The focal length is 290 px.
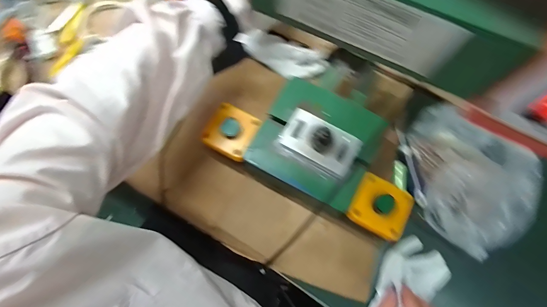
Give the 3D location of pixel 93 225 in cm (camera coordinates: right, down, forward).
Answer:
(-14.4, 5.8, 23.2)

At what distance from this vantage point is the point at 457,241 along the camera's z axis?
400mm

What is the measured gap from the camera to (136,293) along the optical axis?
244mm

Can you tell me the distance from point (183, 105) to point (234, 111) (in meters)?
0.09

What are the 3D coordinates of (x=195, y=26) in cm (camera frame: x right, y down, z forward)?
(-8.9, -14.4, 33.0)

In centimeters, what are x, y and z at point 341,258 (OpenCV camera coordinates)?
(9.9, 15.3, 42.3)

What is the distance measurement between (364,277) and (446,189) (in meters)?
0.17

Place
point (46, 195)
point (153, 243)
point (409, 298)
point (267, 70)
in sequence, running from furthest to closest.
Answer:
point (267, 70)
point (409, 298)
point (153, 243)
point (46, 195)

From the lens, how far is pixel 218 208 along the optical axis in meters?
0.44

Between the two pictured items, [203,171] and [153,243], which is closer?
[153,243]

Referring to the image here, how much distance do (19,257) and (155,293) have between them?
0.366ft

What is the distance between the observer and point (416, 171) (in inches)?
17.38

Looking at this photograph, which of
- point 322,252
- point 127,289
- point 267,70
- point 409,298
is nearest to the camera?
point 127,289

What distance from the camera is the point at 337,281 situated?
41.4 centimetres

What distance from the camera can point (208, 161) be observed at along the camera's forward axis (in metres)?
0.45

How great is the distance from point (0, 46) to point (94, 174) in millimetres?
479

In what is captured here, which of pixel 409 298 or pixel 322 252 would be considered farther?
pixel 322 252

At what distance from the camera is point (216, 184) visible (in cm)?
45.1

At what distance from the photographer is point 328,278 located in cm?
41.6

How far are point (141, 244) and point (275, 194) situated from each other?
0.726 feet

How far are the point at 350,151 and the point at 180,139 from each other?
0.25 m

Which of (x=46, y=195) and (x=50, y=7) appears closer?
(x=46, y=195)

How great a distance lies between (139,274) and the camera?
0.25 meters
